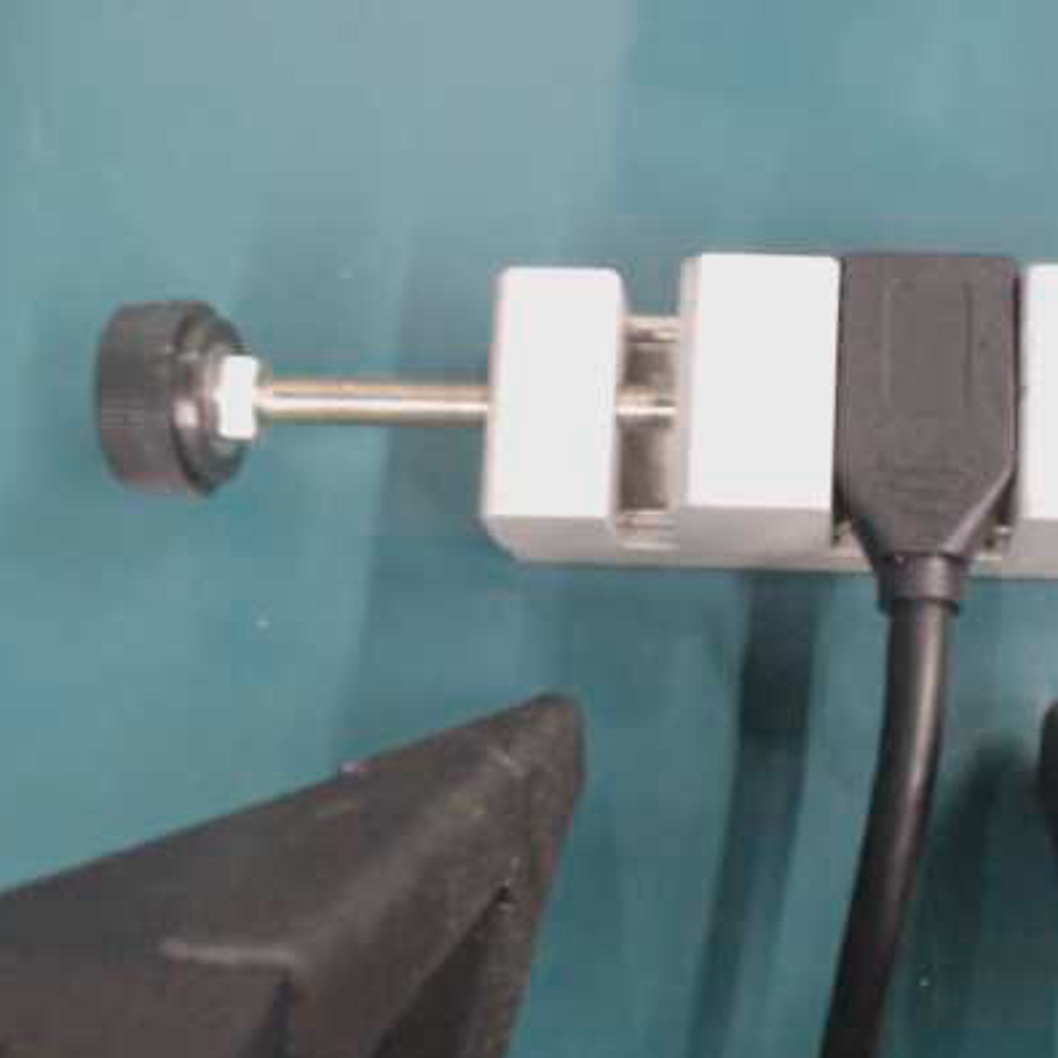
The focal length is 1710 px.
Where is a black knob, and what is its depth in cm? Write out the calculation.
Pixel: (159, 354)
Edge pixels: (170, 301), (170, 491)
Size in the image = 491 - 301 = 190 px
Actual size ≈ 1.7 cm
Depth = focal length · actual size / size in the image = 1710 · 1.7 / 190 = 15.3 cm
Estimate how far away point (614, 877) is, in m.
0.16
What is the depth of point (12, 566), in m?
0.17
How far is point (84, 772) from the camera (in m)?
0.16
